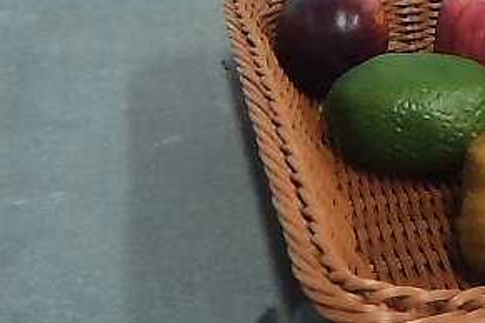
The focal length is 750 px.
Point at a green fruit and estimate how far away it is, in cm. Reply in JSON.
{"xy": [405, 112], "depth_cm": 31.8}
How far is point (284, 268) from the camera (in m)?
0.316
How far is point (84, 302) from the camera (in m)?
0.303
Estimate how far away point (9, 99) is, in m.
0.451
